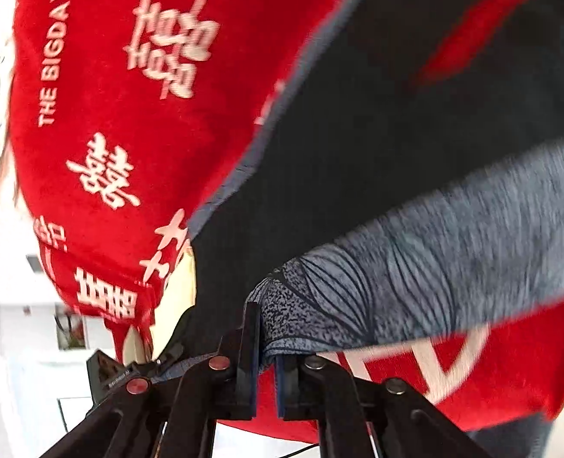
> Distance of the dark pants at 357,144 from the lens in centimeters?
20.9
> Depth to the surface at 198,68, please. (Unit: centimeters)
32.8
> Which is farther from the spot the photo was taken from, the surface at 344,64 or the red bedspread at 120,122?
red bedspread at 120,122
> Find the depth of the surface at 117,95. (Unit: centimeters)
36.3
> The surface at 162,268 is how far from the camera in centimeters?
79.0
